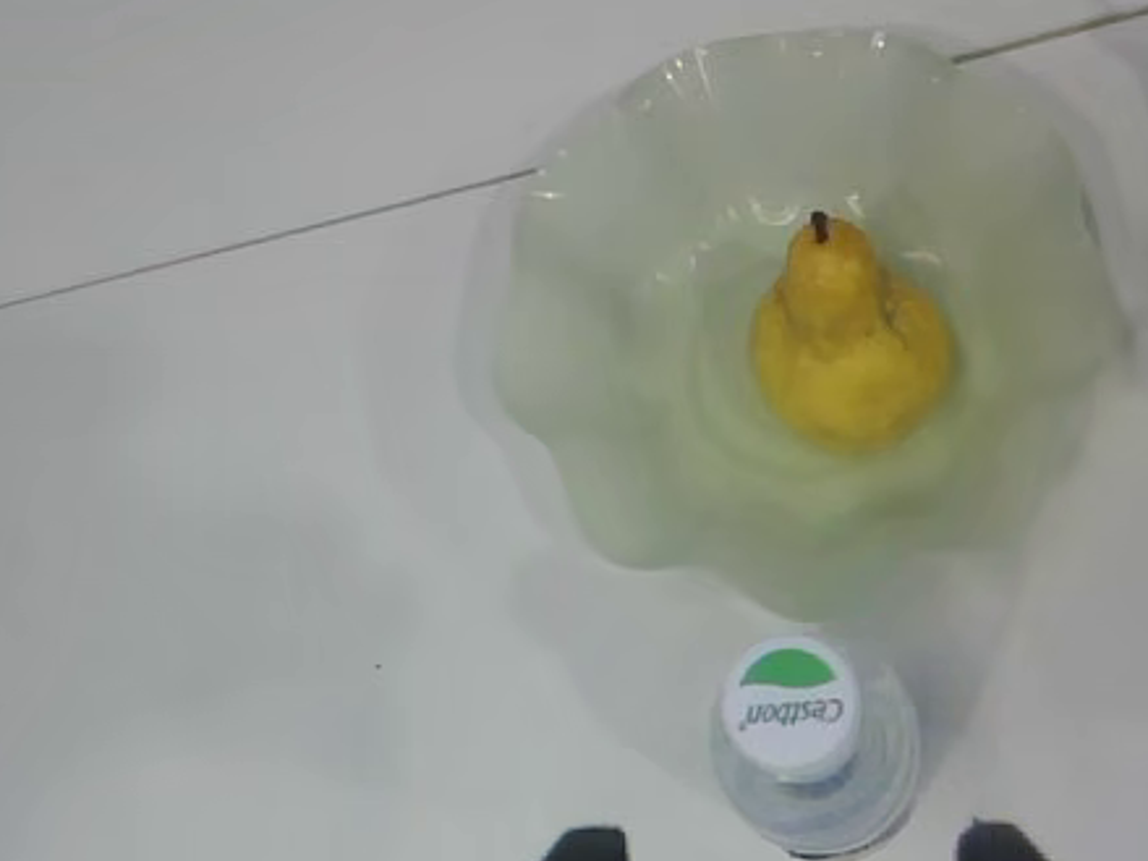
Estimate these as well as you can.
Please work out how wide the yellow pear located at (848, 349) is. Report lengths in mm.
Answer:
~72 millimetres
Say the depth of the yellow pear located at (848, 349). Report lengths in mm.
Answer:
~430 millimetres
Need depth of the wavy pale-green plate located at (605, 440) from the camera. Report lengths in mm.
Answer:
~464 millimetres
